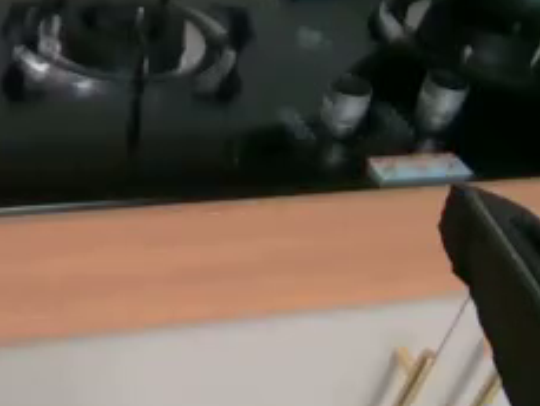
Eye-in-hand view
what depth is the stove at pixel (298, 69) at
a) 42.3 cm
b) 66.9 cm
b
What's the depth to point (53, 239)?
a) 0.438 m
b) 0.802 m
a
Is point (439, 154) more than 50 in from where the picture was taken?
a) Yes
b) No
b
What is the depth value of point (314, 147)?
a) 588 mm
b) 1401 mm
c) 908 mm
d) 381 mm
a
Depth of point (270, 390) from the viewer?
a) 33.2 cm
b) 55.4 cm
b
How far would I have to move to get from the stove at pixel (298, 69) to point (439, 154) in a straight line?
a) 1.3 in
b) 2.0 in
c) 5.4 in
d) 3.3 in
c
